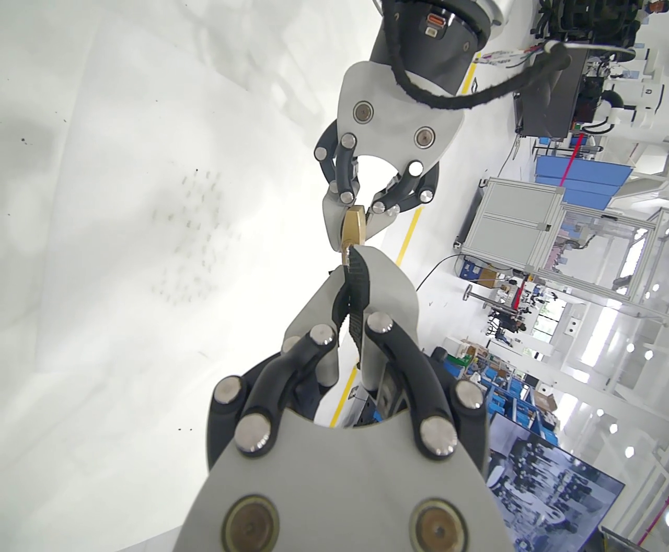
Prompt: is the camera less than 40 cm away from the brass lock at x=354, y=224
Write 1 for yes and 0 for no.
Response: 1

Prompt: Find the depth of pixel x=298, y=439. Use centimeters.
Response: 6.2 cm

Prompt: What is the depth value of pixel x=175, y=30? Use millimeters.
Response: 196 mm

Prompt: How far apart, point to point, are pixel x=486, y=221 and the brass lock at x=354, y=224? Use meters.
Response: 3.063 m

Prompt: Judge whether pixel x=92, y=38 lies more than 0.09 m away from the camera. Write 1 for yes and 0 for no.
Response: 1

